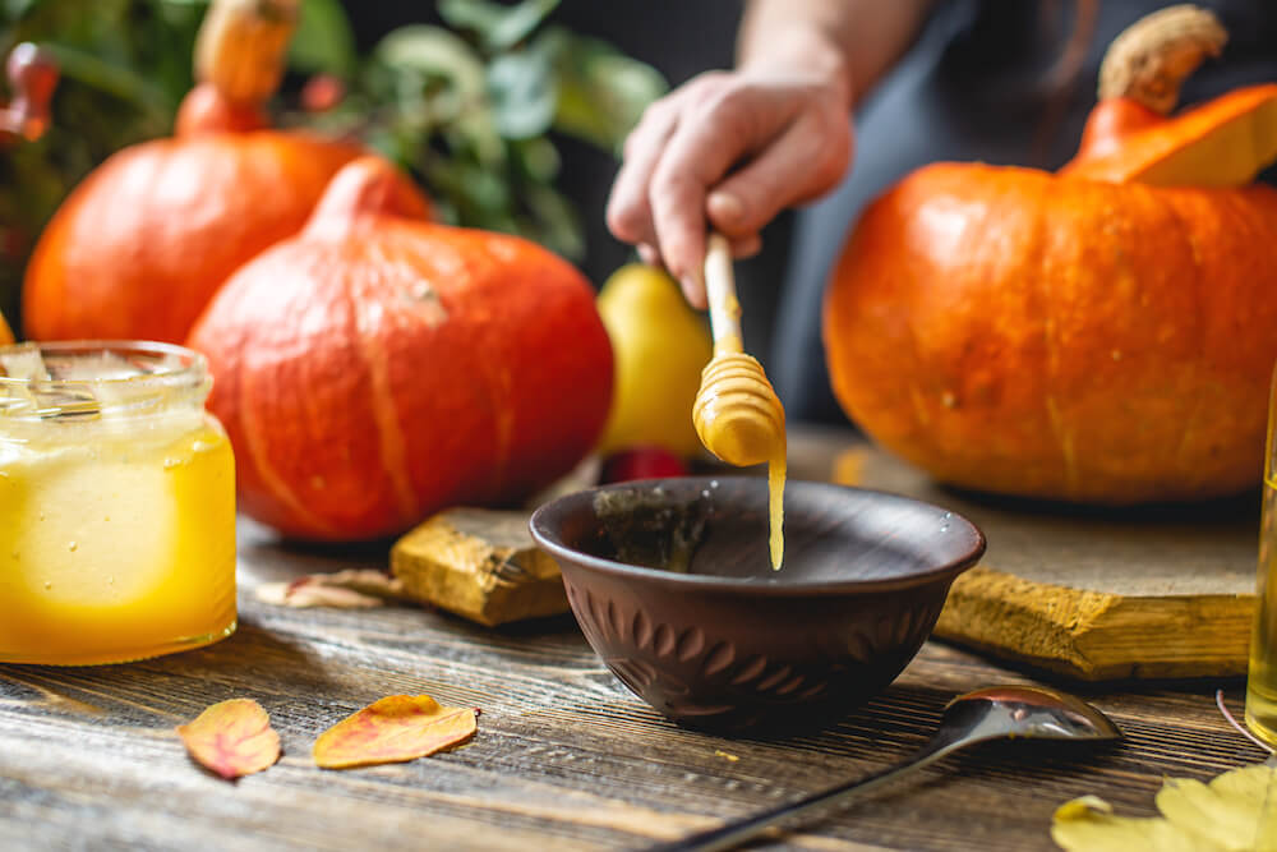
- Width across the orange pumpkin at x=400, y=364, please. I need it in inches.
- Approximately 5.9 in.
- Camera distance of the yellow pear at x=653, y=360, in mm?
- Approximately 837 mm.
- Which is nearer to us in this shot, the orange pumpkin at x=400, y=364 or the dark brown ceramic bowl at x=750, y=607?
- The dark brown ceramic bowl.
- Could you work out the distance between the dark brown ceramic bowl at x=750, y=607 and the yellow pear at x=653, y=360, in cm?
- Approximately 39.4 cm.
